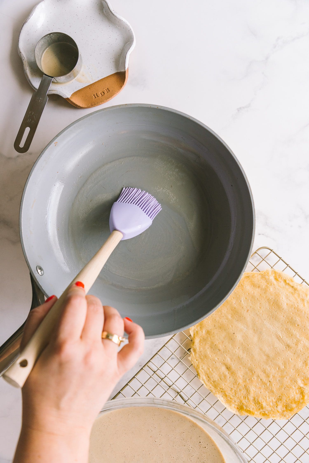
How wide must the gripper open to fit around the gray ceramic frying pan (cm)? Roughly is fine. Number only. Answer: 27
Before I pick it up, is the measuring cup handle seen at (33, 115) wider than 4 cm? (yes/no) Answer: No.
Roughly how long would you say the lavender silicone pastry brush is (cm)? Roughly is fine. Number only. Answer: 24
